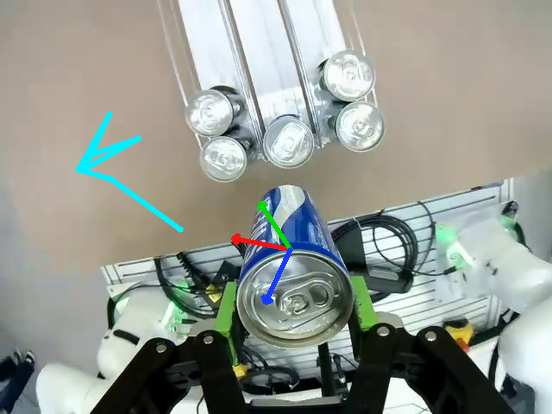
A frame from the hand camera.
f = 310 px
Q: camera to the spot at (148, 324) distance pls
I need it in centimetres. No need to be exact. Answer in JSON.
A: {"estimate_cm": 62}
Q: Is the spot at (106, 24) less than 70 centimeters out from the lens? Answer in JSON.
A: {"estimate": true}
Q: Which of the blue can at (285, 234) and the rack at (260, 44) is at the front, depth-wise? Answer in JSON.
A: {"estimate": "blue can"}
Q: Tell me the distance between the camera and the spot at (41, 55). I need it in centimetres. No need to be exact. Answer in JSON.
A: {"estimate_cm": 40}
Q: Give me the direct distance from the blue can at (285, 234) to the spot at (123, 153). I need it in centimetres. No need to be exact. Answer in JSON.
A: {"estimate_cm": 43}
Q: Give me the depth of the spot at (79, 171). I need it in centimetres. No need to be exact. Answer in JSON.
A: {"estimate_cm": 48}
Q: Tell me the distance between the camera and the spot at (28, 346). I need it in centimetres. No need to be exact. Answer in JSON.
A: {"estimate_cm": 201}
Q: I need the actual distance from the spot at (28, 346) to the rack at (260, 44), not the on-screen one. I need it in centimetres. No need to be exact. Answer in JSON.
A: {"estimate_cm": 314}
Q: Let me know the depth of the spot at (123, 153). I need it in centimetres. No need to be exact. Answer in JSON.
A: {"estimate_cm": 47}
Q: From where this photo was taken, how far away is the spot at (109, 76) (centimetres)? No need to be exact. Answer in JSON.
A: {"estimate_cm": 42}
